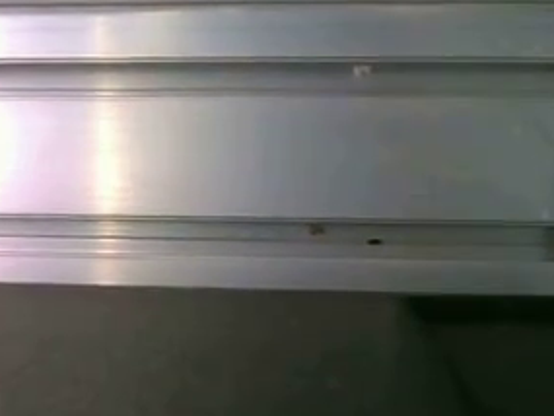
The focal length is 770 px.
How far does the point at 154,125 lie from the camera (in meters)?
0.29

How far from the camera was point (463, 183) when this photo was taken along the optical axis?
27.5 centimetres

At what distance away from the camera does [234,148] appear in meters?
0.29

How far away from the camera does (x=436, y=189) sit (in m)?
0.28

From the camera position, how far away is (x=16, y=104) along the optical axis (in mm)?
211
